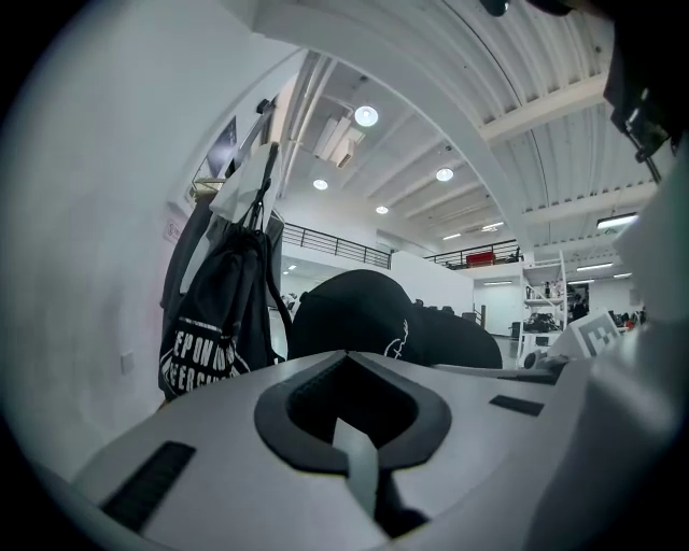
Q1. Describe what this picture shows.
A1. A fisheye view of a bright white workshop-like room with a high ceiling, with black caps and a grey surface in front and dark items hanging by the wall on the left.

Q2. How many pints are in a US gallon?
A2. 8 pints

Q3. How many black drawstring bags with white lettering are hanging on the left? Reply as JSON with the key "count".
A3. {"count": 1}

Q4. Who is nearer to the camera, the point at (493, 307) or the point at (204, 295)?
A4. The point at (204, 295)

Q5. depth from camera for the point at (248, 141)
A5. About 1.927 metres

Q6. How much distance separates the camera from the cap at (377, 319)?
A6. About 0.140 metres

Q7. The spot at (216, 323) — depth?
A7. About 0.212 metres

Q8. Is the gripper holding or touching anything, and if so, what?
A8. Nothing that can be clearly seen

